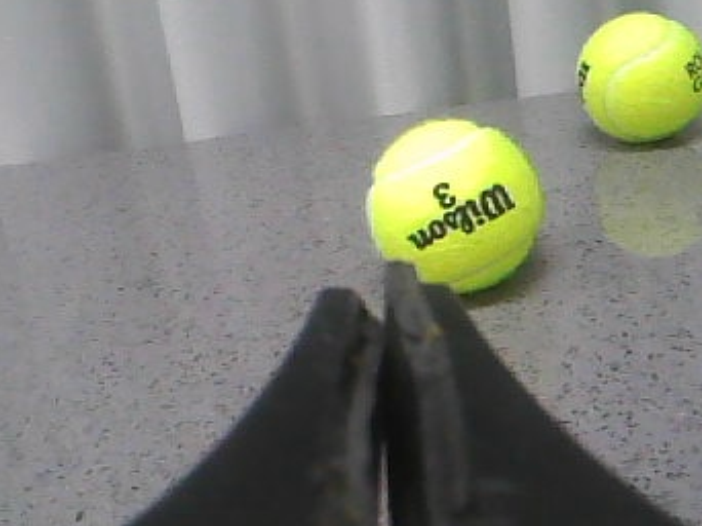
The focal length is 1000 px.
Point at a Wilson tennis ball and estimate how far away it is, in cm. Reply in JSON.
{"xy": [456, 204], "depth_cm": 36.4}
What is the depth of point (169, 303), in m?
0.431
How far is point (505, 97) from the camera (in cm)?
67.8
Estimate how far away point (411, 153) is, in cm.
38.4
